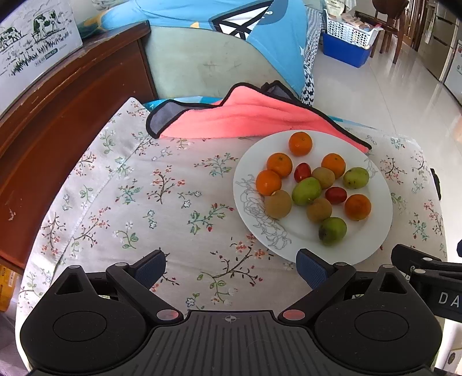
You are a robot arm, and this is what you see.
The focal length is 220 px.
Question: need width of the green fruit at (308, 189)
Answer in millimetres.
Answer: 24 mm.

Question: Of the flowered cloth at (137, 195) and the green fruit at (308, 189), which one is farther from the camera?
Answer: The flowered cloth.

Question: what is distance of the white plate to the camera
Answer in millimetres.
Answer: 220 mm.

